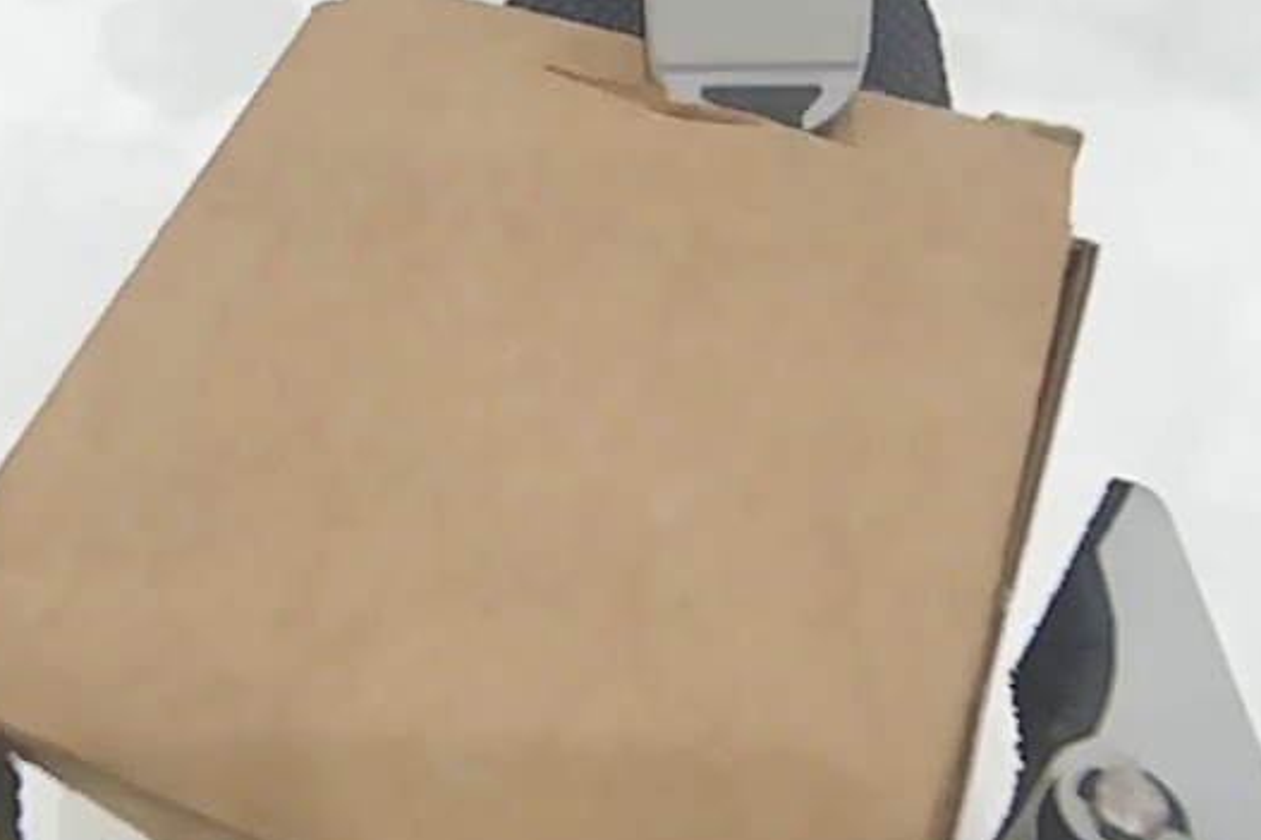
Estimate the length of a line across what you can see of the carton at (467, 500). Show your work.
Physical size ≈ 8.4 cm
Edge pixels: (49, 398), (999, 631)
Size in the image = √((999 − 49)² + (631 − 398)²) = 978 px
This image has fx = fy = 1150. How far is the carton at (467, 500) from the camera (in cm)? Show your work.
Distance = focal length × physical size / size in the image = 1150 × 8.4 / 978 = 9.9 cm
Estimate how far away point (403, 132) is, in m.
0.116
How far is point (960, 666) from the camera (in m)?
0.092
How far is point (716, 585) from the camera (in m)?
0.096
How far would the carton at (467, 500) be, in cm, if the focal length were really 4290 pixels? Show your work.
Distance = focal length × physical size / size in the image = 4290 × 8.4 / 978 = 36.8 cm
